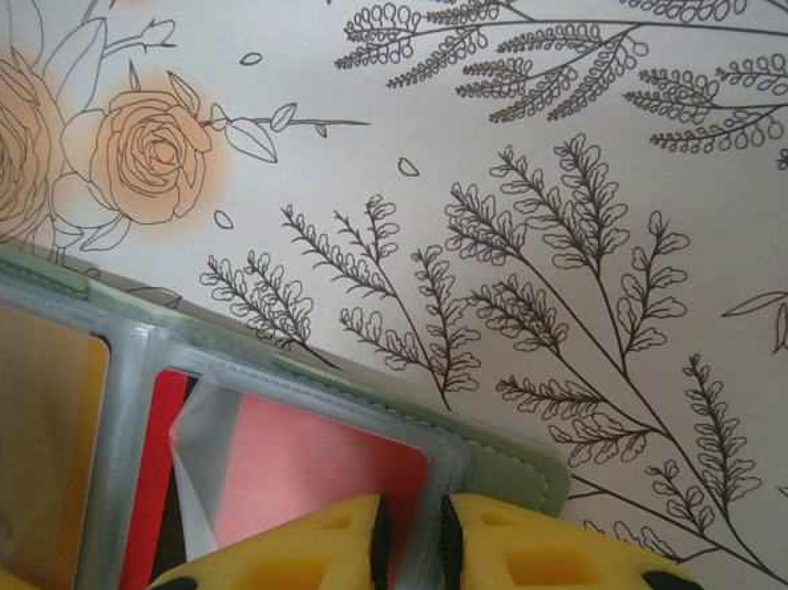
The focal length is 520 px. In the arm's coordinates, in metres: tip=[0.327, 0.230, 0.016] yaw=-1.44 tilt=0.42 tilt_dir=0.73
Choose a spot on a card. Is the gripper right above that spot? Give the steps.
Card: at (44, 368)
Where the gripper would land: (417, 516)
Gap right in the picture ≈ -0.077 m
Gap up in the picture ≈ 0.025 m
Picture right, in the arm's axes = (cos(yaw), sin(yaw)) = (cos(-1.44), sin(-1.44)) = (0.130, -0.991)
Picture up, in the arm's axes = (-sin(yaw), cos(yaw)) = (0.991, 0.130)
Move = gap right × picture right + gap up × picture up = -0.077 × (0.130, -0.991) + 0.025 × (0.991, 0.130) = (0.015, 0.080) m
Goal = tip + move = (0.327, 0.230) + (0.015, 0.080) = (0.342, 0.310) m
Distance to move = √(0.015² + 0.080²) = 0.081 m
Lined up (within 0.02 m)? 0.081 ≥ 0.02, so no
